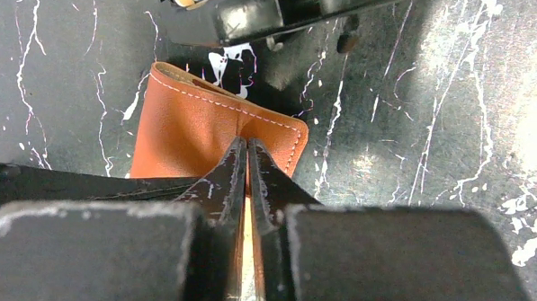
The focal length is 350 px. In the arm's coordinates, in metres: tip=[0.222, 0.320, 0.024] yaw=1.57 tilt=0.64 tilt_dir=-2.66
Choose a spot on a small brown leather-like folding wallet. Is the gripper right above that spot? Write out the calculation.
Small brown leather-like folding wallet: at (190, 121)
Going straight down, the gripper lands at: (248, 149)
Gap right in the picture: about -0.027 m
Gap up in the picture: about 0.009 m
Picture right, in the arm's axes = (cos(yaw), sin(yaw)) = (cos(1.57), sin(1.57)) = (0.001, 1.000)
Picture up, in the arm's axes = (-sin(yaw), cos(yaw)) = (-1.000, 0.001)
Move = gap right * picture right + gap up * picture up = -0.027 * (0.001, 1.000) + 0.009 * (-1.000, 0.001) = (-0.009, -0.027) m
Target = tip + move = (0.222, 0.320) + (-0.009, -0.027) = (0.213, 0.293) m
Distance to move = sqrt((-0.009)^2 + (-0.027)^2) = 0.028 m
Lined up (within 0.02 m)? 0.028 >= 0.02, so no
